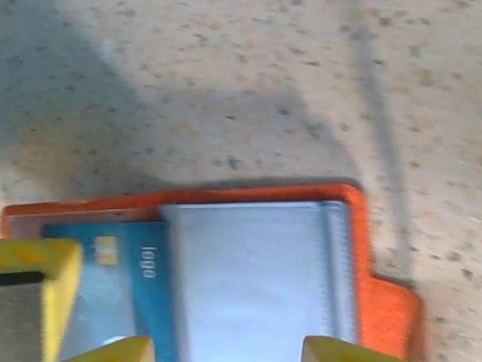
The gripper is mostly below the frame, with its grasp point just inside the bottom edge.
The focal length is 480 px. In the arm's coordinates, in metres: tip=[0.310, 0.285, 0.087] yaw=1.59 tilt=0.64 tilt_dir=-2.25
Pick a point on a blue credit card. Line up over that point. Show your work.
Blue credit card: at (124, 294)
Where the gripper would land: (330, 281)
Error right in the picture ≈ -0.078 m
Error up in the picture ≈ -0.013 m
Picture right, in the arm's axes = (cos(yaw), sin(yaw)) = (cos(1.59), sin(1.59)) = (-0.019, 1.000)
Picture up, in the arm's axes = (-sin(yaw), cos(yaw)) = (-1.000, -0.019)
Move = error right × picture right + error up × picture up = -0.078 × (-0.019, 1.000) + (-0.013) × (-1.000, -0.019) = (0.014, -0.078) m
Goal = tip + move = (0.310, 0.285) + (0.014, -0.078) = (0.324, 0.207) m
Distance to move = √(0.014² + (-0.078)²) = 0.079 m
Lined up before moving (within 0.02 m)? 0.079 ≥ 0.02, so no
